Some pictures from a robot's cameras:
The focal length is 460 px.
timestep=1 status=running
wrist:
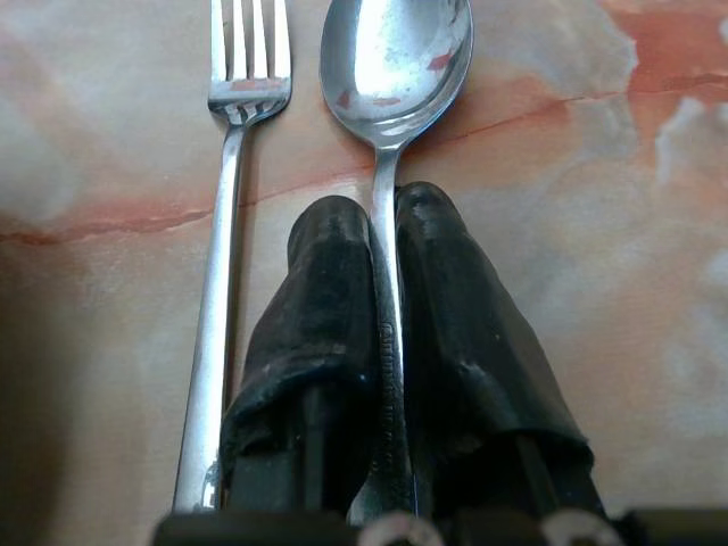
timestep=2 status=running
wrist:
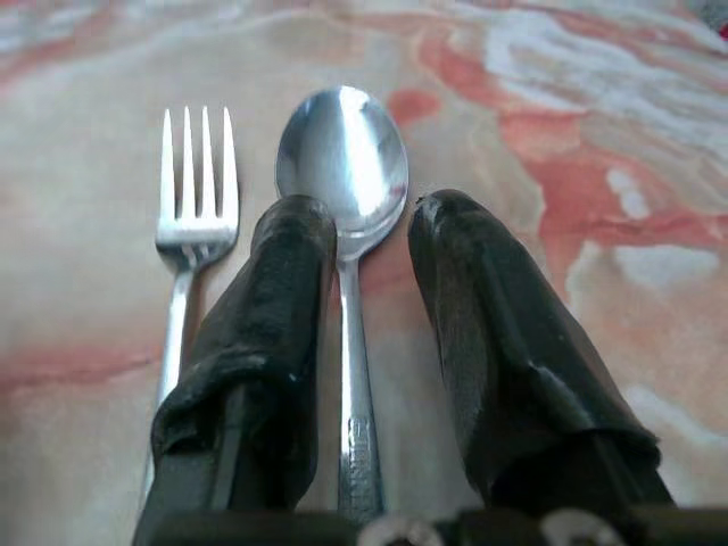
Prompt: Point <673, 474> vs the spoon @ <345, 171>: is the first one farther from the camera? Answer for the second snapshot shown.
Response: No.

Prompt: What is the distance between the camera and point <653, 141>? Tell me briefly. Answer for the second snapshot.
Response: Looks like 18.6 cm.

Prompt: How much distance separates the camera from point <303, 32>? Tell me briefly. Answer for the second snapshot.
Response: Roughly 22.7 cm.

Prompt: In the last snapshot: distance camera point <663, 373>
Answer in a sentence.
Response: Point <663, 373> sits about 11.8 cm away.

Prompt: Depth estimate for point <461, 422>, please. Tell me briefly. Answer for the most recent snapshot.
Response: Estimated at 7.0 cm.

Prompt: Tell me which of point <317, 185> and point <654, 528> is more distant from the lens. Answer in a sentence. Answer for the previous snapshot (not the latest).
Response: The farther one is point <317, 185>.

